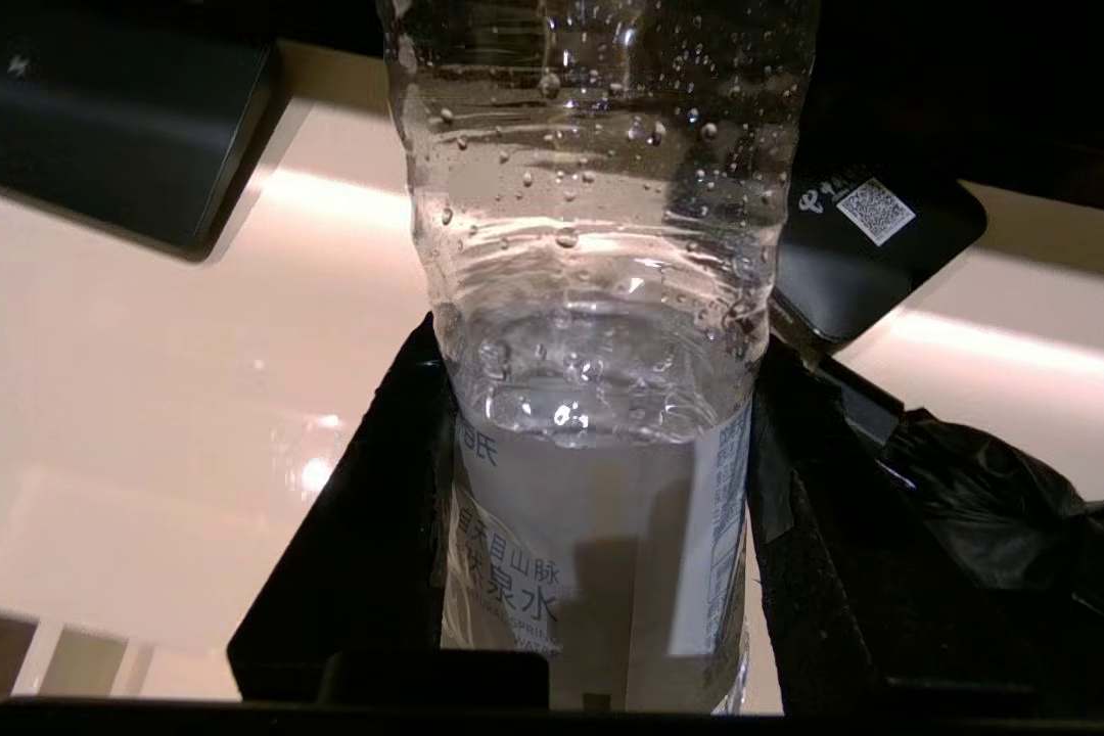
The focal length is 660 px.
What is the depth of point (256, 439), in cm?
26.5
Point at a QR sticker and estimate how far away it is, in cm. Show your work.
Location: (877, 211)
Endpoints: (855, 189), (897, 231)
Size in the image = √((897 − 855)² + (231 − 189)²) = 59 px
Actual size ≈ 2.3 cm
Depth = focal length × actual size / size in the image = 660 × 2.3 / 59 = 25.7 cm
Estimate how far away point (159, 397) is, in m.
0.27
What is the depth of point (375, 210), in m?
0.29
